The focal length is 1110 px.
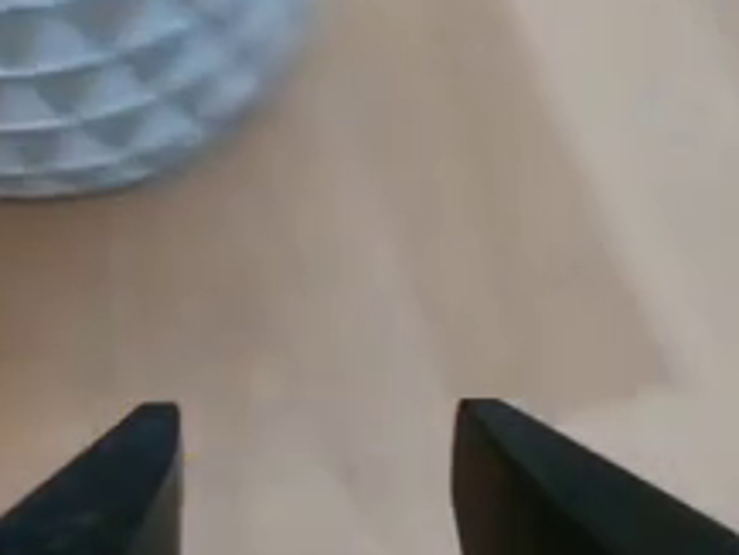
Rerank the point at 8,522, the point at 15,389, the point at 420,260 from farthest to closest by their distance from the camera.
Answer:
the point at 420,260, the point at 15,389, the point at 8,522

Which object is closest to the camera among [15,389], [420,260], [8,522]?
[8,522]

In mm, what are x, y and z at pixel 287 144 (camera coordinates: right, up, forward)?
(-19, 30, 248)

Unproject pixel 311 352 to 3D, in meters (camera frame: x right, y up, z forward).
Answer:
(-0.013, -0.015, 0.226)

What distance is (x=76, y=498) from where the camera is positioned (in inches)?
3.11

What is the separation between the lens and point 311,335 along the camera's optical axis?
0.747ft

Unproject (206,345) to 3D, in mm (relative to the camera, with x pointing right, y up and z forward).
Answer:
(-34, -14, 224)

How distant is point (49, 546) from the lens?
0.231ft

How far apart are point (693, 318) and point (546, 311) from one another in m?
0.030

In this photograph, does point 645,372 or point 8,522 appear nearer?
point 8,522

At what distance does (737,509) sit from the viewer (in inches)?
8.74

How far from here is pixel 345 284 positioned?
234 mm

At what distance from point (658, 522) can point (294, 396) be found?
0.477ft

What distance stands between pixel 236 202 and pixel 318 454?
0.193 ft

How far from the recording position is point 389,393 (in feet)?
0.736

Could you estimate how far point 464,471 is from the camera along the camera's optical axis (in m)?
0.103

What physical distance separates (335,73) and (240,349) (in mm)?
73

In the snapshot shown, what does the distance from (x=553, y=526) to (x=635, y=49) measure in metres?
0.205

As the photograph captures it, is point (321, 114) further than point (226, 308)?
Yes

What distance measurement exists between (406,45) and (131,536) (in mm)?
205

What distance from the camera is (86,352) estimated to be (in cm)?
22.0

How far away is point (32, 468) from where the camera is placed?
0.209 meters
